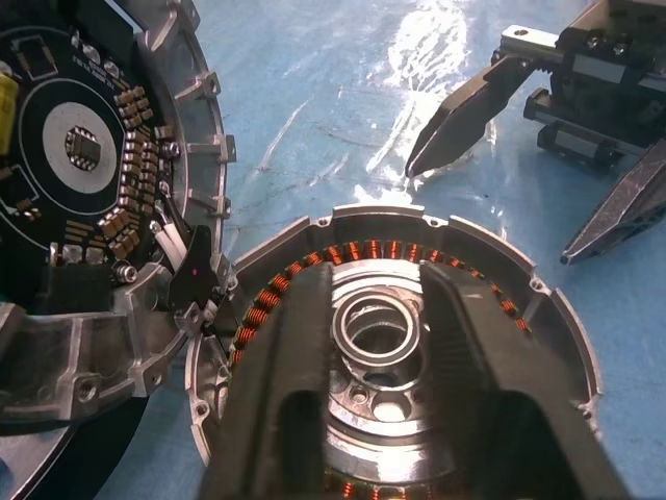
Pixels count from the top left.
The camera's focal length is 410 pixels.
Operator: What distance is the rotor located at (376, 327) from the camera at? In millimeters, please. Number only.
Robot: 105
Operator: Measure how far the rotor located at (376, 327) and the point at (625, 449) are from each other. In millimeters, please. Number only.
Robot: 80
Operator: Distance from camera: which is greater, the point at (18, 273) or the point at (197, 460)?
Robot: point at (197, 460)
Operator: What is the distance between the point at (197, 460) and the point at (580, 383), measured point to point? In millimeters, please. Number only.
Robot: 102
